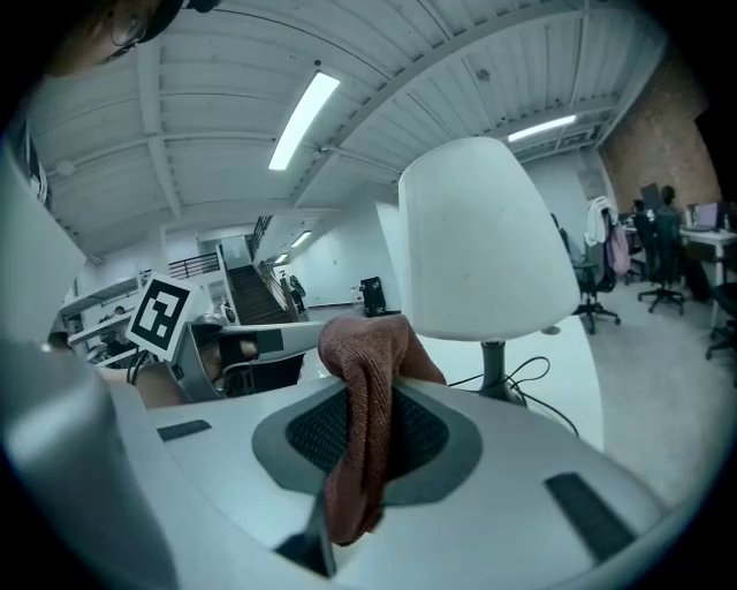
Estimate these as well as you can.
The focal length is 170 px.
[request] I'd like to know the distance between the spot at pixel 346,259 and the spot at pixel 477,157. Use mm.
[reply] 4194 mm
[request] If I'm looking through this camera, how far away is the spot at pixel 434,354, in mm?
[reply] It's 471 mm away.
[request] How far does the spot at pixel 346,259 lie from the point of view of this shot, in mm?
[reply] Around 4212 mm.
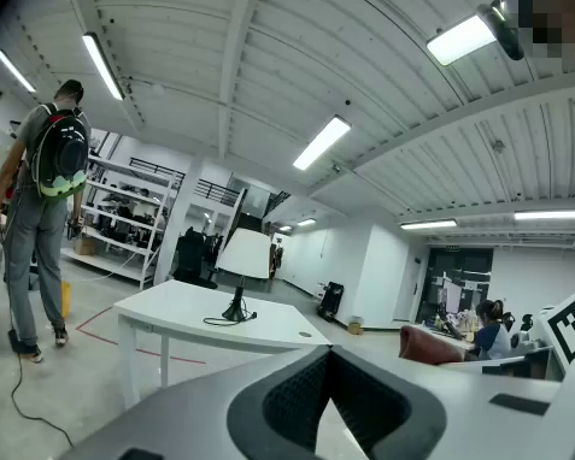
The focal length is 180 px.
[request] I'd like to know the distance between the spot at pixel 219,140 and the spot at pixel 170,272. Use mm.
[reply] 2559 mm
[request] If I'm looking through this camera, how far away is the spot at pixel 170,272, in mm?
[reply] It's 3307 mm away.
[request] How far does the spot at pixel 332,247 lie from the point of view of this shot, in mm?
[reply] Around 4701 mm.
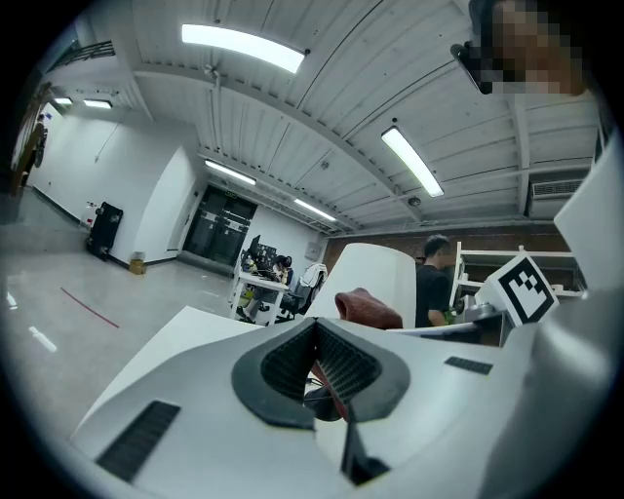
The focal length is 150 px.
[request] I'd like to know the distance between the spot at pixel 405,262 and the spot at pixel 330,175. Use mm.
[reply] 2886 mm
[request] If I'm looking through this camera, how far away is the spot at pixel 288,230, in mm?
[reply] It's 4629 mm away.
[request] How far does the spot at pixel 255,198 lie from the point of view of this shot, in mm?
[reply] Around 4181 mm.
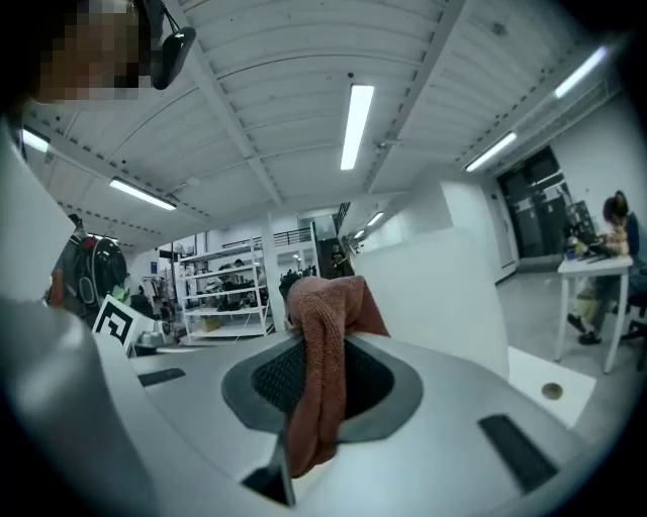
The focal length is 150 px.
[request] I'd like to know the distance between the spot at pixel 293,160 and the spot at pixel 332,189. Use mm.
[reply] 1314 mm
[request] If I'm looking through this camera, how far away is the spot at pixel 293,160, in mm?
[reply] It's 2205 mm away.
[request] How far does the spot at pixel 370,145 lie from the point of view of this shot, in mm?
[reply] Around 2090 mm.
